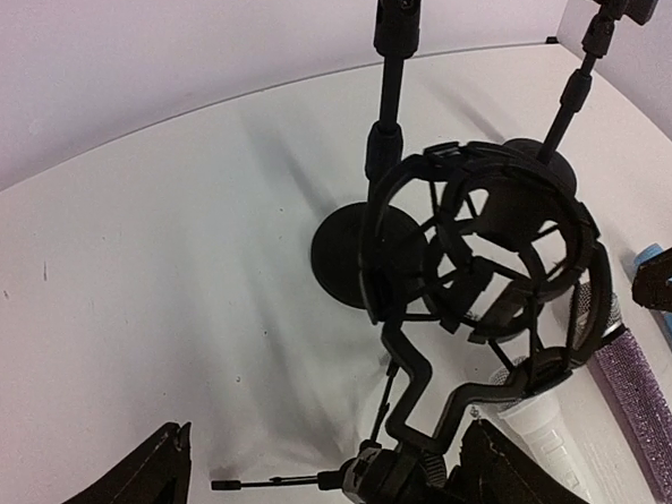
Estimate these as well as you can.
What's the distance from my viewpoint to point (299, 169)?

42.1 cm.

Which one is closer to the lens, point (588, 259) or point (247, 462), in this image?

Point (588, 259).

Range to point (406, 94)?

50.2 cm.

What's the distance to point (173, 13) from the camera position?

38.8 cm.

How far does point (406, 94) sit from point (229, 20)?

26.1 cm.

